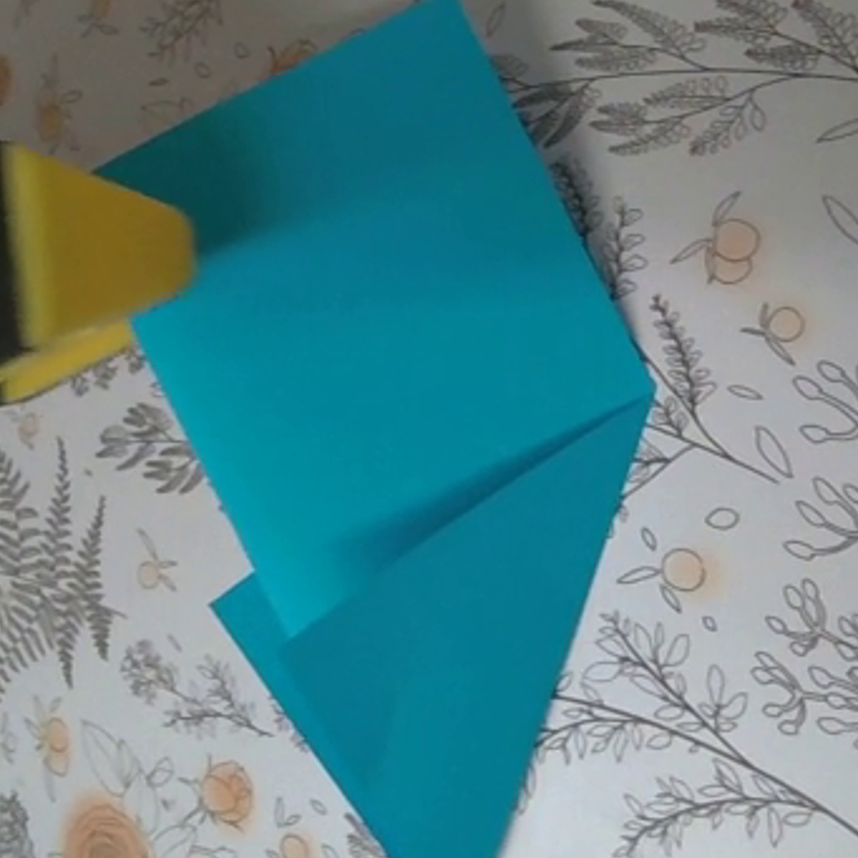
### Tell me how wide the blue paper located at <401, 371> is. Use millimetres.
approx. 96 mm

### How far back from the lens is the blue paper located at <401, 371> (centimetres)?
approx. 21.7 cm

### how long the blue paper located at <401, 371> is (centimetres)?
approx. 15.6 cm

